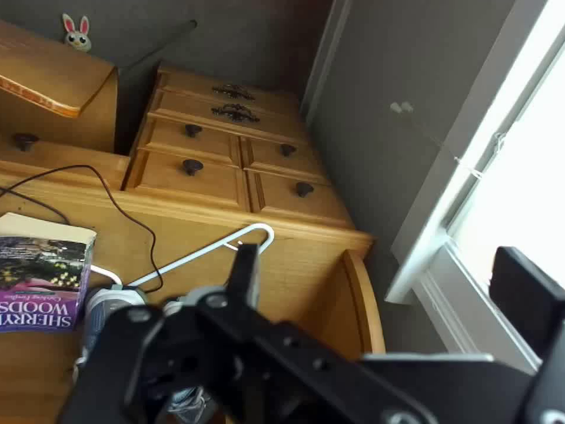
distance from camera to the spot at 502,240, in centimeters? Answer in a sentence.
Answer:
From the lens, the spot at 502,240 is about 53.0 centimeters away.
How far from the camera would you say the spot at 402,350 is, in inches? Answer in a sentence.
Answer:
The spot at 402,350 has a depth from the camera of 24.2 inches.
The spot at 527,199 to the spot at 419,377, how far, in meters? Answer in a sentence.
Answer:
The real-world distance between the spot at 527,199 and the spot at 419,377 is approximately 0.496 meters.
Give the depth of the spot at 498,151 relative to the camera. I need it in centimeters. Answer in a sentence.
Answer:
The z-distance from the camera to the spot at 498,151 is 49.3 centimeters.
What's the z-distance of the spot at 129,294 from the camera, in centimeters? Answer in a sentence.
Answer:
Looking through the camera, the spot at 129,294 is about 59.8 centimeters away.
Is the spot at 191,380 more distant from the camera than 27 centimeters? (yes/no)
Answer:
No
